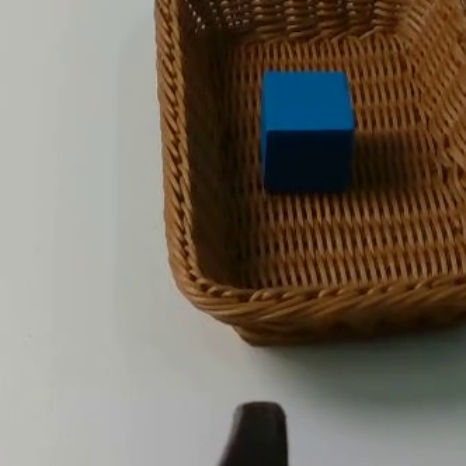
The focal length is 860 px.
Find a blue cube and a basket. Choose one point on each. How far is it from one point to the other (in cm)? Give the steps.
Blue cube: pixel (306, 129), depth ≈ 47.3 cm
Basket: pixel (374, 308), depth ≈ 39.6 cm
Gap in the image plane ≈ 9.3 cm
Depth gap = 47.3 - 39.6 = 7.7 cm
Total distance = √(gap in the image plane² + depth gap²) = √(9.3² + 7.7²) = 12.1 cm
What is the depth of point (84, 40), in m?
0.632
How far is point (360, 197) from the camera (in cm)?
51.4
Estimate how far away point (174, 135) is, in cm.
47.3
